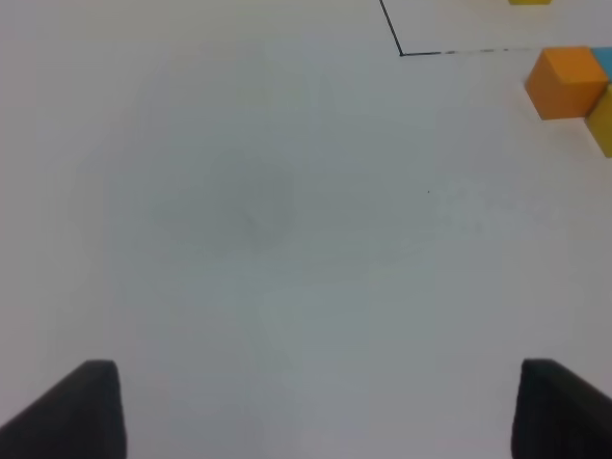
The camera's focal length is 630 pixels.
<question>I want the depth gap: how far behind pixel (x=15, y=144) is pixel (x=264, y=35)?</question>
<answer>9.4cm.</answer>
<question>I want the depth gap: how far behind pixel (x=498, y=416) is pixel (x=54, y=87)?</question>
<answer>12.7cm.</answer>
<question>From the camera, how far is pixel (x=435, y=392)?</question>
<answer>35.2cm.</answer>
